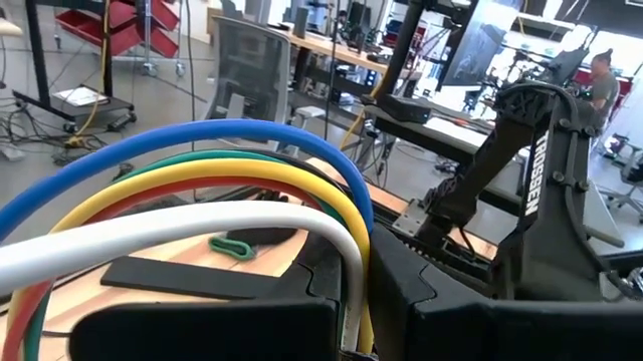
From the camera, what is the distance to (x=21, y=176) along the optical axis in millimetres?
1897

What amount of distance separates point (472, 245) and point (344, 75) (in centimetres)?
259.1

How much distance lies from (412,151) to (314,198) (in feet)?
12.87

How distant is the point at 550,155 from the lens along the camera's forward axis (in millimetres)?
365

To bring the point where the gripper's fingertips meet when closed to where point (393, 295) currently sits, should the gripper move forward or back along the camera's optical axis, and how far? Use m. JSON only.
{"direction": "back", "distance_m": 0.041}

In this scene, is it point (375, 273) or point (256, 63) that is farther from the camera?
point (256, 63)

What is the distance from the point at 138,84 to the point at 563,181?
4.29 metres

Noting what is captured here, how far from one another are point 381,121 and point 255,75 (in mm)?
932

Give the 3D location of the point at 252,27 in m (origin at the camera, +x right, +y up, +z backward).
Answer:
(-0.349, 0.765, -1.581)

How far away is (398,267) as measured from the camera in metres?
0.07

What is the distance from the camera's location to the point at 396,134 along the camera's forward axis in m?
1.02

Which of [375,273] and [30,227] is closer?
[375,273]

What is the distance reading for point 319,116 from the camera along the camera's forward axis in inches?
80.90

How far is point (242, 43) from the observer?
1647mm

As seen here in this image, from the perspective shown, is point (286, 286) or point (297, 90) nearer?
point (286, 286)

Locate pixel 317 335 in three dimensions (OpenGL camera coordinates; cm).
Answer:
(-0.1, -1.7, -3.5)

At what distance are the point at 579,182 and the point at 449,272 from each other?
29.7 cm

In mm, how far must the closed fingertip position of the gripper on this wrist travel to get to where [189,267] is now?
446

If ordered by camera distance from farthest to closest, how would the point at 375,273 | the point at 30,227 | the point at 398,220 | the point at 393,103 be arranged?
the point at 30,227 > the point at 393,103 > the point at 398,220 > the point at 375,273

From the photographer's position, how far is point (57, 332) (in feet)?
1.20

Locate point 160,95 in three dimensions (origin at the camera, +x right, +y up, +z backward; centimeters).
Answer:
(-182.9, 98.7, -361.0)

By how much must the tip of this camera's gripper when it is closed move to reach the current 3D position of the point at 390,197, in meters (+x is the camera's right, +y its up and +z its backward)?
(0.163, -0.015, -0.745)

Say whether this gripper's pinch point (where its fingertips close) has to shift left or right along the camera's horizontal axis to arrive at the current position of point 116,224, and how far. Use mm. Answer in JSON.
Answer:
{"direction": "left", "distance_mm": 47}

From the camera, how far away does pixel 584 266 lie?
0.30 metres

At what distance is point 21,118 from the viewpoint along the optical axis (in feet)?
7.85

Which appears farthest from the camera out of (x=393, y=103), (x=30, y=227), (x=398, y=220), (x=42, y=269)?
(x=30, y=227)

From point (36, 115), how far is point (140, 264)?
2.92 meters
